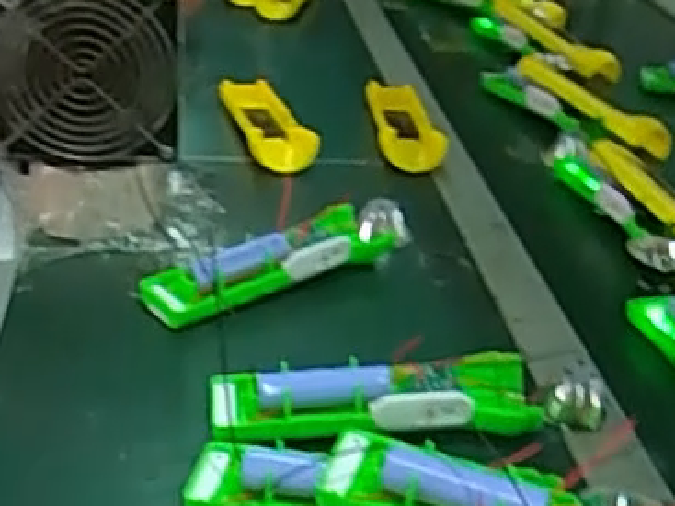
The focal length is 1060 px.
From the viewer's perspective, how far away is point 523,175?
1.05 meters

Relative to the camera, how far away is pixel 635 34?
4.943ft

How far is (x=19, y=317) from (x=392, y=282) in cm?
23.0

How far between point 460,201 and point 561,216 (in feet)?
0.34

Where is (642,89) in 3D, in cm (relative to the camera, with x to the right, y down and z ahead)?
(31.2, -16.7, 108.4)

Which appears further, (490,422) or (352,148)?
(352,148)

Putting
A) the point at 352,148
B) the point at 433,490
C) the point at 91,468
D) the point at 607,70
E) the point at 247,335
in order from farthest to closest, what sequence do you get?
the point at 607,70, the point at 352,148, the point at 247,335, the point at 91,468, the point at 433,490

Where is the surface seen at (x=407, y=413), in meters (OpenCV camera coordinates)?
(0.034, 0.078, 0.517)

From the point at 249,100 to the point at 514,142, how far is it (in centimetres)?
28.2

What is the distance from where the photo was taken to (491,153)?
1.07 meters

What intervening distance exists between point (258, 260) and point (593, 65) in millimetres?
574

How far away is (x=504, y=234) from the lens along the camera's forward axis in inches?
30.38

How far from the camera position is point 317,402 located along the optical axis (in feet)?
1.71

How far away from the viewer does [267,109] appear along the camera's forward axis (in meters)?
0.90

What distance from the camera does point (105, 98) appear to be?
0.66 metres

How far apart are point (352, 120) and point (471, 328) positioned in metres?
0.34

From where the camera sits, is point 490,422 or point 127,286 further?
point 127,286

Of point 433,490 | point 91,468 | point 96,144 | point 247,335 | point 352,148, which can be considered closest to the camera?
point 433,490

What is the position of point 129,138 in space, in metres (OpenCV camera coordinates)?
(-0.133, -0.073, 0.682)

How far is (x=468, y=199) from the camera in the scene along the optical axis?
0.81m

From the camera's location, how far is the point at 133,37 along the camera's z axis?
0.64 metres

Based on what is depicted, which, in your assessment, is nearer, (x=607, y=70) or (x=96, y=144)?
(x=96, y=144)

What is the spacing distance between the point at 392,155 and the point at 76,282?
0.959 feet
